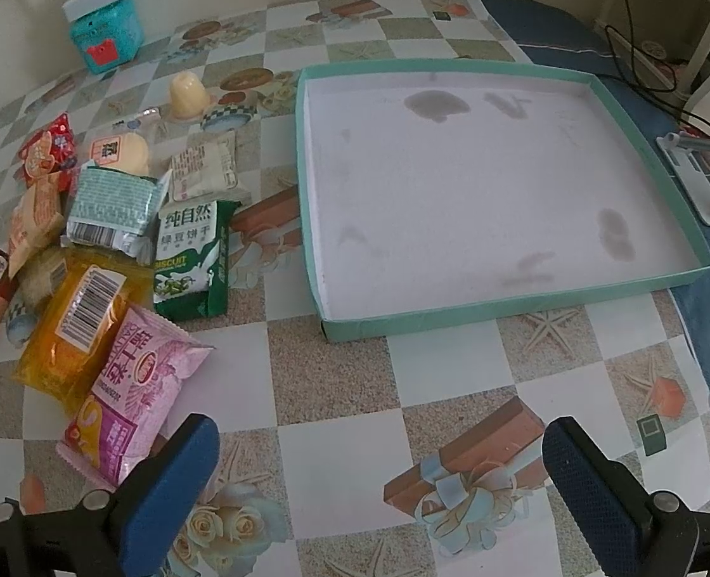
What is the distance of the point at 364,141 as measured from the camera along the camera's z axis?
11.04 inches

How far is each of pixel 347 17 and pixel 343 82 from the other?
17.5 centimetres

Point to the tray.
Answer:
(650, 172)

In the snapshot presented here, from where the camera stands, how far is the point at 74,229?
20.5 centimetres

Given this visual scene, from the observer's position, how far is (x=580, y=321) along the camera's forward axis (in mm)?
215

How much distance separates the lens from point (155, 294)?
204 mm

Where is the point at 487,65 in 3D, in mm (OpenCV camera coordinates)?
(117, -204, 298)

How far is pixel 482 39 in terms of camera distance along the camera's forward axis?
0.365m

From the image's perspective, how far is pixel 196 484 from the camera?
0.280 feet

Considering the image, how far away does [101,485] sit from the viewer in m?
0.154

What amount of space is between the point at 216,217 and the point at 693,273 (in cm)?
32.6

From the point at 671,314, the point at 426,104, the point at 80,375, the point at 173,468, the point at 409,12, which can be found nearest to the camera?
the point at 173,468

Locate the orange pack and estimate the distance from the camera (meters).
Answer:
[73,318], 0.180 meters

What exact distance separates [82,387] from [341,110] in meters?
0.274

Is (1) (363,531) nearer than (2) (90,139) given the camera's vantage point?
Yes

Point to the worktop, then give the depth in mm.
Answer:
[345,382], 204 mm

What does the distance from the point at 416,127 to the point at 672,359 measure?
260mm

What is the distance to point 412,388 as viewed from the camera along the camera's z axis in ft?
0.660

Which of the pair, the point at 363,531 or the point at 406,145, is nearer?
the point at 363,531

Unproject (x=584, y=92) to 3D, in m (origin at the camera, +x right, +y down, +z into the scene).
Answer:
(0.230, -0.204, 0.310)
